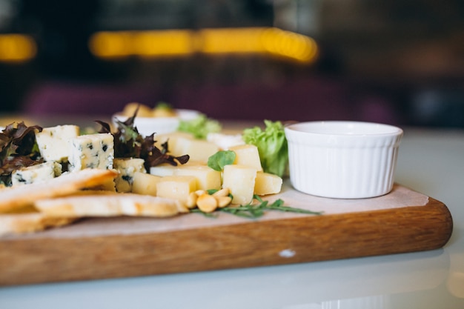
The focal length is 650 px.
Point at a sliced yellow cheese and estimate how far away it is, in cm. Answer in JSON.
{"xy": [239, 182], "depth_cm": 41.4}
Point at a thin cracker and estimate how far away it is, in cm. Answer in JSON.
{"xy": [110, 205], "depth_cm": 36.4}
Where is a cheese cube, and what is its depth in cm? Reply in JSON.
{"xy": [35, 173], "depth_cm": 40.8}
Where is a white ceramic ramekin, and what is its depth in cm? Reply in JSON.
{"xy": [342, 158], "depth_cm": 41.9}
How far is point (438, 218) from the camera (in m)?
0.40
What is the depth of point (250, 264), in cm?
37.5
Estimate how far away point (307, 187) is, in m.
0.43
